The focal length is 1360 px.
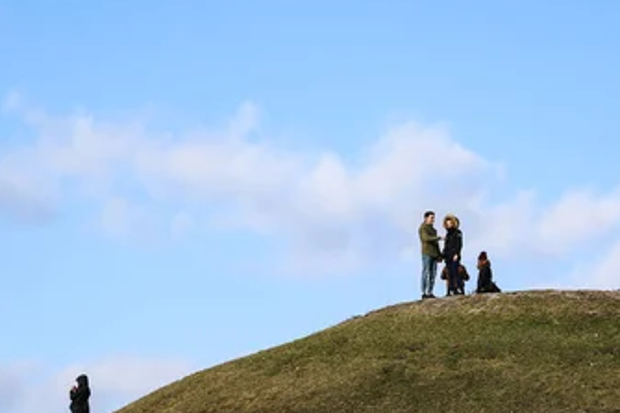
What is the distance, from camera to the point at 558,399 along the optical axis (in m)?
47.5

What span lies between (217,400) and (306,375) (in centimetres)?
363

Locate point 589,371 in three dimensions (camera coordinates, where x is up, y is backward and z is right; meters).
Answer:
(-6.05, -49.68, 10.27)

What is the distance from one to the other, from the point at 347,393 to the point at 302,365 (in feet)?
15.4

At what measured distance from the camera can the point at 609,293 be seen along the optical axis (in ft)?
190

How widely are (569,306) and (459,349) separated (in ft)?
19.8

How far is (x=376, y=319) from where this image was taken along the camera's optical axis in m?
58.1

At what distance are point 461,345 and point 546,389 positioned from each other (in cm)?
564

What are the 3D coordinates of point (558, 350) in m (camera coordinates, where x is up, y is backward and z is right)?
(-5.51, -51.66, 9.46)

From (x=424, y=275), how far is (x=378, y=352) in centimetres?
668

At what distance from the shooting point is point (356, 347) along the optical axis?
181 feet

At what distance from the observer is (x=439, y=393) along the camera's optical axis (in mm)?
49267

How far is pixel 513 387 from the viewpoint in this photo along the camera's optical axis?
48.8 meters

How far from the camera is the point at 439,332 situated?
55.0 m

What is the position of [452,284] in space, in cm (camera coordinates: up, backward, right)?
(-343, -5985, 628)

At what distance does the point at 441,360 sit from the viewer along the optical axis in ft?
171

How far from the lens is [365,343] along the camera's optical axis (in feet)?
182

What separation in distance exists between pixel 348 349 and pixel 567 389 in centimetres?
1042
